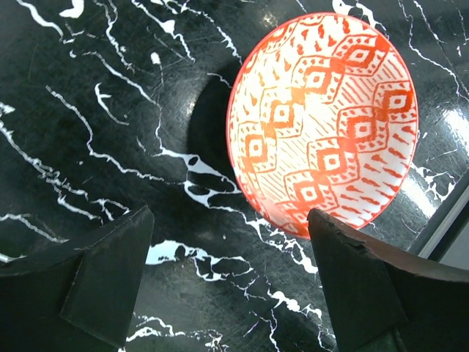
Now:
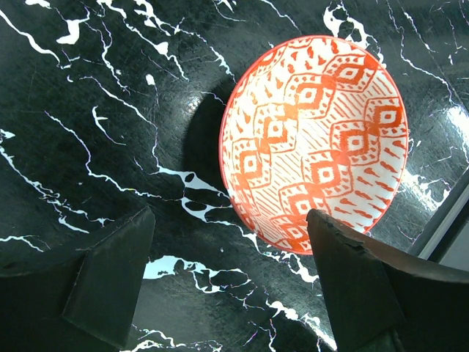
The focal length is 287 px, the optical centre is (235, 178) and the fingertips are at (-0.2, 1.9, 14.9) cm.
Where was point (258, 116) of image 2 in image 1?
[264, 100]
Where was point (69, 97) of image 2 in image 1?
[71, 73]
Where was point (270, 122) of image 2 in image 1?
[277, 105]
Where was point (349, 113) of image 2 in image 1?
[357, 98]
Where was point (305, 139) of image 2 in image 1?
[311, 125]
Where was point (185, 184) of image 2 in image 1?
[188, 167]
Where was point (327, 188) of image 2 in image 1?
[333, 176]
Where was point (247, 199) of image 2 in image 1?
[252, 183]
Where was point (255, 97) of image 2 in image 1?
[262, 79]
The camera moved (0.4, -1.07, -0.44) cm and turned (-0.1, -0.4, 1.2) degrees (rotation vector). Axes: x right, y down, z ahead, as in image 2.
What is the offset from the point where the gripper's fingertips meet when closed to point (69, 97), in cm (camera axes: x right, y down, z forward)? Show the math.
Same point in image 1: (71, 73)
Lens distortion: small
Corrected for the turn = (71, 73) rotated by (0.1, 0.4, -1.2) degrees = (71, 76)
Shift in y = 76 − 97 = -21 px
Pixels from centre = 76 − 178 = -102 px
Depth = (focal length × move down − pixels from centre × move ahead) ÷ shift = (287 × (-1.07) − (-102) × (-0.44)) ÷ (-21) = (-307.09 − 44.88) ÷ (-21) = -351.97 ÷ (-21) = 16.8 cm
Right of the camera ≈ -9.9 cm
Down from the camera ≈ -4.8 cm
Offset = (right, down, depth) − fingertips = (-9.9, -4.8, 16.8) − (-0.2, 1.9, 14.9) = (-9.7, -6.7, 1.9) cm
If I closed now, would that point be between the fingertips? no
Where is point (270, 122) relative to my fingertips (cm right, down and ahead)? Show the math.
Same point in image 1: (277, 105)
Lens distortion: small
Corrected for the turn = (277, 105) rotated by (0.1, 0.4, -1.2) degrees = (278, 104)
Shift in y = 104 − 122 = -18 px
Pixels from centre = 104 − 178 = -74 px
Depth = (focal length × move down − pixels from centre × move ahead) ÷ shift = (287 × (-1.07) − (-74) × (-0.44)) ÷ (-18) = (-307.09 − 32.56) ÷ (-18) = -339.65 ÷ (-18) = 18.9 cm
Right of the camera = (x − centre x) × depth ÷ focal length = (270 − 235) × 18.9 ÷ 287 = 2.3 cm
Down from the camera = (y − centre y) × depth ÷ focal length = (122 − 178) × 18.9 ÷ 287 = -3.7 cm
Offset = (right, down, depth) − fingertips = (2.3, -3.7, 18.9) − (-0.2, 1.9, 14.9) = (2.5, -5.6, 4.0) cm
If I closed now, would that point be between the fingertips? no
